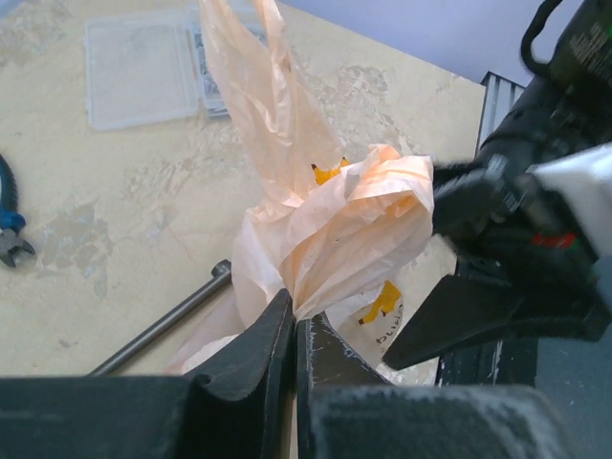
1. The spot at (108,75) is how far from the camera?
Approximately 22.4 inches.
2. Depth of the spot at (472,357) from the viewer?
Approximately 18.2 inches.
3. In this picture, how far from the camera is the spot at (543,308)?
Approximately 8.4 inches.
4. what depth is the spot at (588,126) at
Approximately 8.2 inches.
